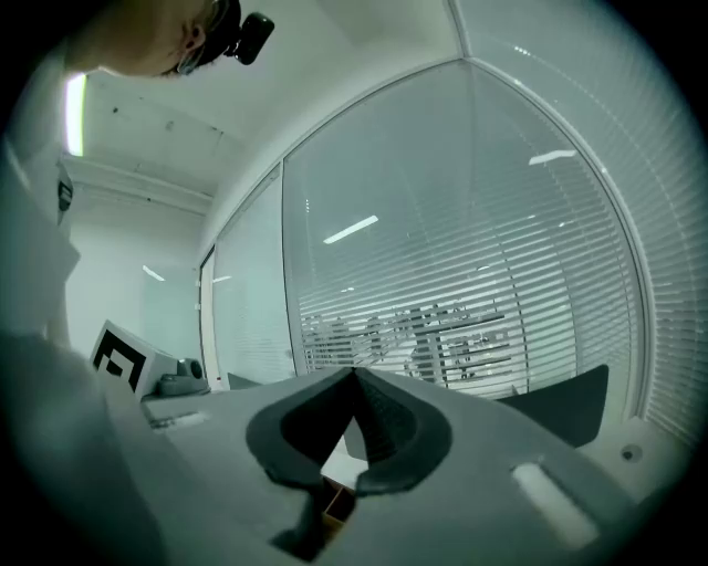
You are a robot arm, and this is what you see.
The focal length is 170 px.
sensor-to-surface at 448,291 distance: 16 inches
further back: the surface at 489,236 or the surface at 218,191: the surface at 218,191
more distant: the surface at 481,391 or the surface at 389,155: the surface at 389,155
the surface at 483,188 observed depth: 15 inches
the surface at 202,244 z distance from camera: 74 inches
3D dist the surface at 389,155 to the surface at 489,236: 18 inches
